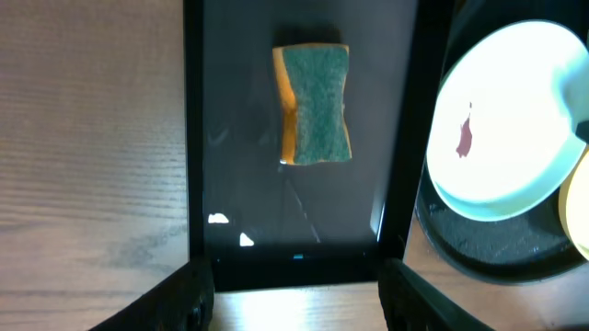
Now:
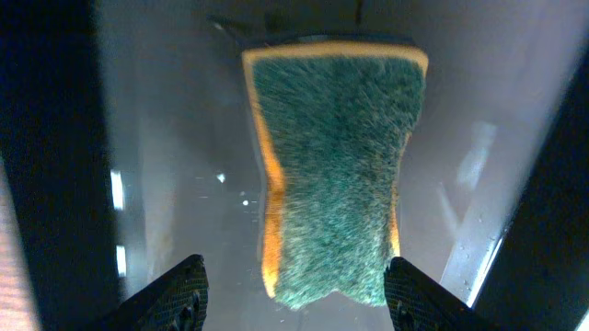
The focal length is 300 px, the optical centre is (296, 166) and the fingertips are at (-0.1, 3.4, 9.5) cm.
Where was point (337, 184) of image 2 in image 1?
[319, 102]
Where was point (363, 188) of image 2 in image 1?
[330, 102]
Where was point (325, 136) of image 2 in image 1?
[312, 80]
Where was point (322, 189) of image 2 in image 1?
[313, 104]
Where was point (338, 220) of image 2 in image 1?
[320, 118]
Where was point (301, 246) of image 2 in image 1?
[306, 130]
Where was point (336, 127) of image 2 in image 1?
[316, 77]
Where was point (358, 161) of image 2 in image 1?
[326, 90]
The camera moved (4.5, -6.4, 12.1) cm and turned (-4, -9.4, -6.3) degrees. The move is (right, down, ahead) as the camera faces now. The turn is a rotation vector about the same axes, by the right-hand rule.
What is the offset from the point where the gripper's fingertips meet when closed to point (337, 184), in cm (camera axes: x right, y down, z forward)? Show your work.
Match in image 1: (319, 102)
Lens distortion: small
Corrected for the turn = (319, 102) rotated by (4, 9.4, 6.3) degrees = (379, 83)
Disparity in y = 83 − 184 = -101 px
Pixels from centre = 83 − 166 = -83 px
Depth = (focal length × move down − pixels from centre × move ahead) / disparity = (300 × (-6.4) − (-83) × 12.1) / (-101) = (-1920 − (-1004.3)) / (-101) = -915.7 / (-101) = 9.1 cm
Right of the camera = (x − centre x) × depth / focal length = (337 − 296) × 9.1 / 300 = 1.2 cm
Down from the camera = (y − centre y) × depth / focal length = (184 − 166) × 9.1 / 300 = 0.5 cm
From the fingertips = (right, down, depth) − fingertips = (1.2, 0.5, 9.1) − (-0.1, 3.4, 9.5) = (1.3, -2.9, -0.4) cm
Is that point where the fingertips would close? no
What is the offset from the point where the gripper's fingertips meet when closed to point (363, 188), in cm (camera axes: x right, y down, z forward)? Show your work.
Match in image 1: (330, 102)
Lens distortion: small
Corrected for the turn = (330, 102) rotated by (4, 9.4, 6.3) degrees = (391, 84)
Disparity in y = 84 − 188 = -104 px
Pixels from centre = 84 − 166 = -82 px
Depth = (focal length × move down − pixels from centre × move ahead) / disparity = (300 × (-6.4) − (-82) × 12.1) / (-104) = (-1920 − (-992.2)) / (-104) = -927.8 / (-104) = 8.9 cm
Right of the camera = (x − centre x) × depth / focal length = (363 − 296) × 8.9 / 300 = 2.0 cm
Down from the camera = (y − centre y) × depth / focal length = (188 − 166) × 8.9 / 300 = 0.7 cm
From the fingertips = (right, down, depth) − fingertips = (2.0, 0.7, 8.9) − (-0.1, 3.4, 9.5) = (2.1, -2.7, -0.6) cm
Is that point where the fingertips would close? no
